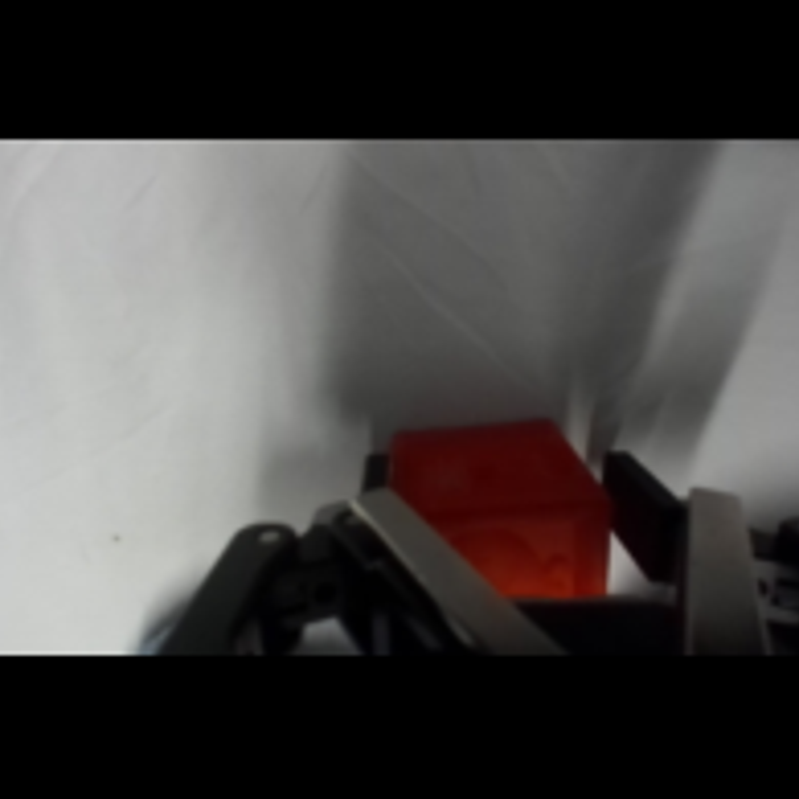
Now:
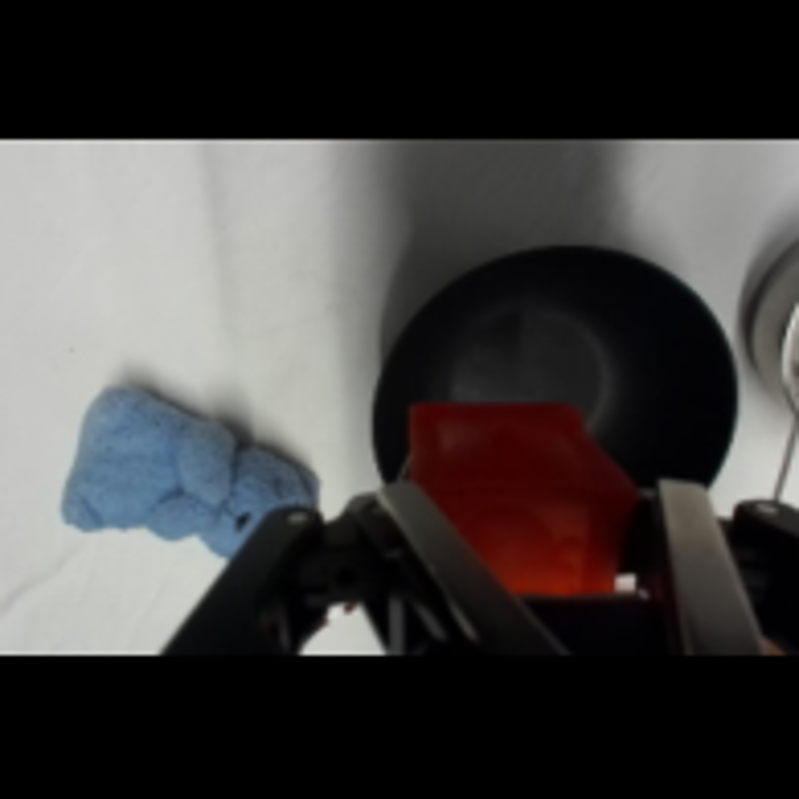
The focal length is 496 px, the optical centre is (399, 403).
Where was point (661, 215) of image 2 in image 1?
out of view
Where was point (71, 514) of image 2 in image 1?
out of view
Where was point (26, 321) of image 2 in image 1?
[40, 493]
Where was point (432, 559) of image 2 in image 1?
on the gripper
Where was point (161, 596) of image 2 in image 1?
out of view
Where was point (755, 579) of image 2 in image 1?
on the gripper
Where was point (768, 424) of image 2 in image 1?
out of view
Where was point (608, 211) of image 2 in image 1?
out of view
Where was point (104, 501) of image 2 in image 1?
out of view
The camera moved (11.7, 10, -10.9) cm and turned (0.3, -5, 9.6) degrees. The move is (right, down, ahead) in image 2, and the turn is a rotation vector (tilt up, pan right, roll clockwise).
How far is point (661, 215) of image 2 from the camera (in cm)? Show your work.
Same point in image 1: out of view, so can't triangulate
Depth by eye: about 26.3 cm
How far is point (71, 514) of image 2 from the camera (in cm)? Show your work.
Same point in image 1: out of view, so can't triangulate
Depth by eye: about 26.6 cm
